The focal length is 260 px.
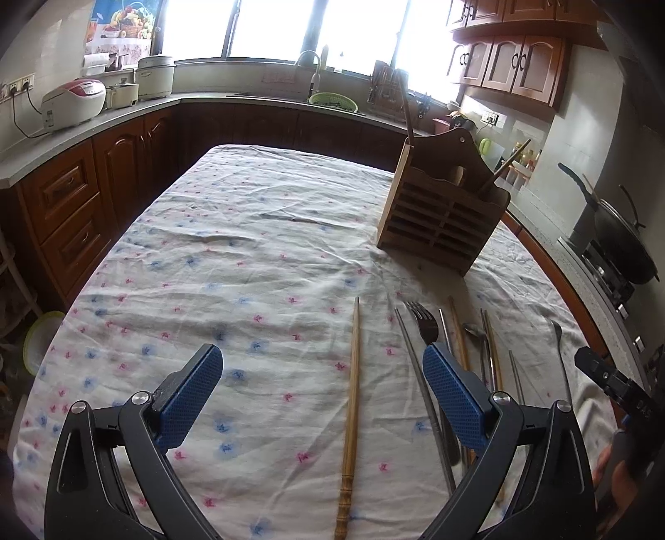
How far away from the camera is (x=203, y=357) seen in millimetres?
96

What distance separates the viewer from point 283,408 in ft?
0.524

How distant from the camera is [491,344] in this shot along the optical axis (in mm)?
241

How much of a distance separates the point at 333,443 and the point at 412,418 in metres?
0.068

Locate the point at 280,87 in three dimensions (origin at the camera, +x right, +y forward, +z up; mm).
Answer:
(-283, 1488, 1338)

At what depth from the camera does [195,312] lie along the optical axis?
20.2cm

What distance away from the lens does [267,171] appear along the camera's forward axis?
17.95 inches

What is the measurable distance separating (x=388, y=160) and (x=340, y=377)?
143.3 cm

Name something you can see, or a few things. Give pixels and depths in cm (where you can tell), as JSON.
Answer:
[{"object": "green basket", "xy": [332, 101]}, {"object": "fork", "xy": [423, 322], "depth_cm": 23.4}, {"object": "floral tablecloth", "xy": [233, 266], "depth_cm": 25.4}, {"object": "single wooden chopstick", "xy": [353, 398], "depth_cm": 17.3}, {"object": "stove", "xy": [607, 271]}, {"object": "spoon", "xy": [474, 331], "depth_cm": 24.7}]

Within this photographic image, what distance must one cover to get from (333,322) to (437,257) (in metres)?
0.193

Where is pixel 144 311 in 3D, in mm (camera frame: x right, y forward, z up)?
(-156, 188, -34)

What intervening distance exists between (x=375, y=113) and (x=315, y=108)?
0.566 m

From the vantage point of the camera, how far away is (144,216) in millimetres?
287

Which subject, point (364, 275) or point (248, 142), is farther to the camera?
point (248, 142)

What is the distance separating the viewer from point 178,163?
1331 millimetres

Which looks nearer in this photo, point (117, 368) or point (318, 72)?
point (117, 368)

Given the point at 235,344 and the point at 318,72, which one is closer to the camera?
the point at 235,344

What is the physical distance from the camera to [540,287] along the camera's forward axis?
1.220 ft
